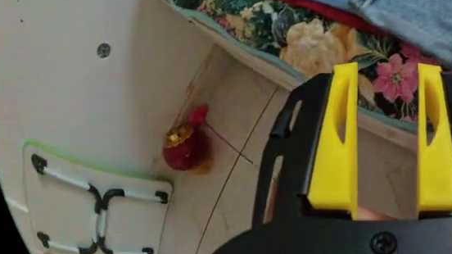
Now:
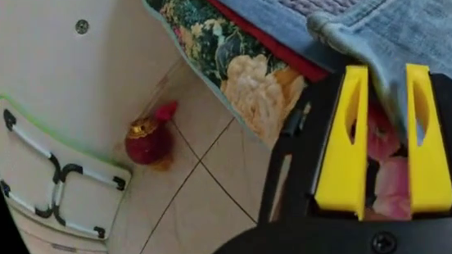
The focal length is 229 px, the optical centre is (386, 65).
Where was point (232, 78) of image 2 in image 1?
[293, 43]
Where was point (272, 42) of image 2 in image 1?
[323, 7]
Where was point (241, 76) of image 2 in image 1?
[301, 39]
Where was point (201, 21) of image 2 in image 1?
[249, 5]
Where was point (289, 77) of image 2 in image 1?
[344, 30]
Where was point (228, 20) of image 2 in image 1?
out of view
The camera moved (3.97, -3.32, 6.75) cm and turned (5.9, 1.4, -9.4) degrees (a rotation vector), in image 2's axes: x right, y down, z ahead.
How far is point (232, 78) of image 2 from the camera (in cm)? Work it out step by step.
Same point in image 1: (293, 43)
Lens distortion: too large to triangulate
Estimated depth ≈ 21.2 cm
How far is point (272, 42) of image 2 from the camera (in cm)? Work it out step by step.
Same point in image 1: (323, 7)
Lens distortion: too large to triangulate
Estimated depth ≈ 21.4 cm
